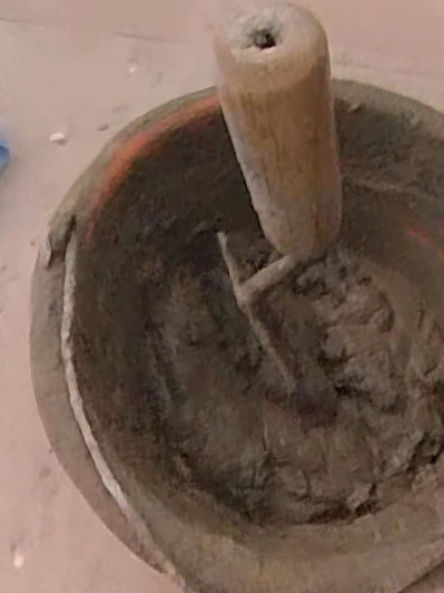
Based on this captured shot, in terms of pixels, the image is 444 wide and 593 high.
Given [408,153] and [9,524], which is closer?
[408,153]

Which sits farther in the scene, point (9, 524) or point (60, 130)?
point (60, 130)

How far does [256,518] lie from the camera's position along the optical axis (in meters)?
0.373

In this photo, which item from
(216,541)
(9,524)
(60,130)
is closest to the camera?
(216,541)

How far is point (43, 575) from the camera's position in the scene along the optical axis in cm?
41.8

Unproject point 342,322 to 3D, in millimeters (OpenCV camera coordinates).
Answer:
(69, 15, 417)

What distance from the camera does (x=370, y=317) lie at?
0.417 meters

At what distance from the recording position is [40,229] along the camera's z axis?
530 millimetres

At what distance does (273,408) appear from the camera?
399mm

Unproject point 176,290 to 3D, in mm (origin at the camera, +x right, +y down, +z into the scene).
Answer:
(-25, -3, 413)

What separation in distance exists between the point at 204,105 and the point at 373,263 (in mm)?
138

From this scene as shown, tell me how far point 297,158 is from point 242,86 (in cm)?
4.1

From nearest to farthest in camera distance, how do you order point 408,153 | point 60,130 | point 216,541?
point 216,541 < point 408,153 < point 60,130

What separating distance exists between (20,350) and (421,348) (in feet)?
0.868

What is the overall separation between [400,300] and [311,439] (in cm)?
9.8

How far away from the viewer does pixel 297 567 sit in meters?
0.270

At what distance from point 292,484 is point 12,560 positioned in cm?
17.2

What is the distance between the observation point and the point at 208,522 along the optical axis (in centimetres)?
36.4

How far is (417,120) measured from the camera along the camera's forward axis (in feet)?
1.211

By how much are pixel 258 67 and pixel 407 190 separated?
20.8cm

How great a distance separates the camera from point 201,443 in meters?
0.387

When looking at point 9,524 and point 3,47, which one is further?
point 3,47

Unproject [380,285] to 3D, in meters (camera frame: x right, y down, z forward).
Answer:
(0.093, -0.006, 0.426)
